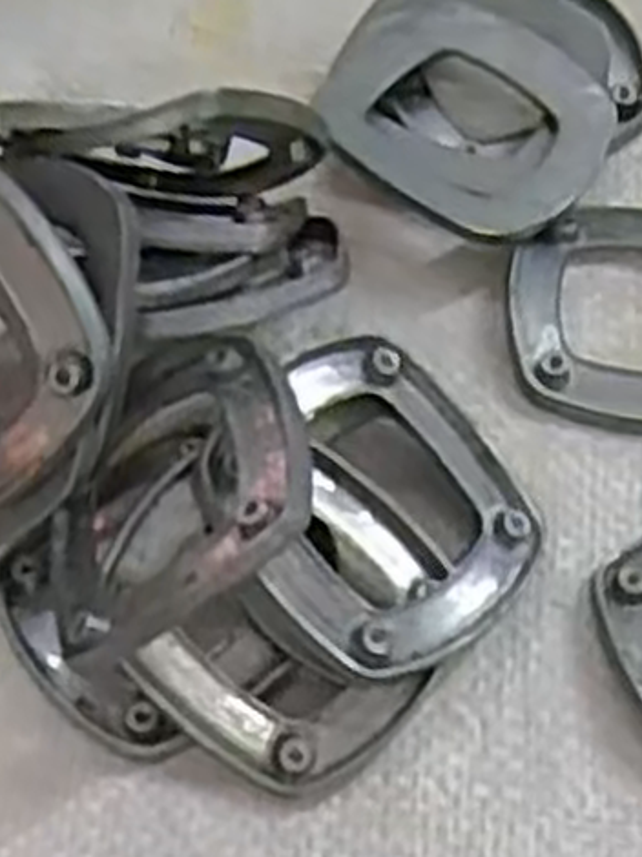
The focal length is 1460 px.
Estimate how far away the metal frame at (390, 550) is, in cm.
27.4
